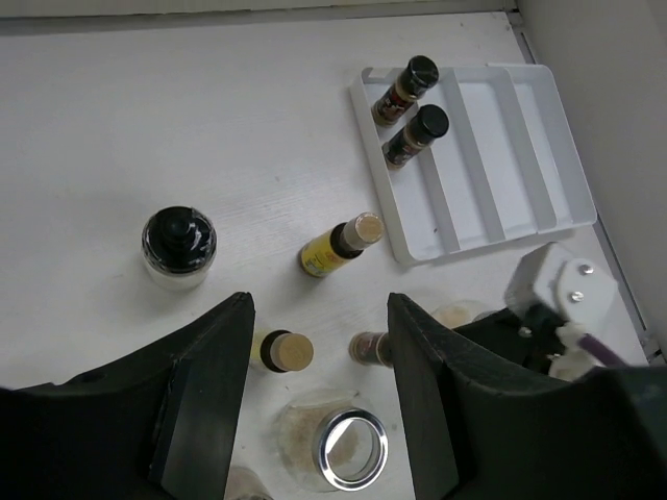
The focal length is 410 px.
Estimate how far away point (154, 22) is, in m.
0.47
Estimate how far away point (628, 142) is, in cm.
66.9
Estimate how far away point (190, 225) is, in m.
0.32
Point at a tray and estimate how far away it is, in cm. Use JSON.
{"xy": [503, 179], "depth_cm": 61.9}
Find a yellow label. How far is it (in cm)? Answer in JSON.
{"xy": [320, 260], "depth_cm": 42.7}
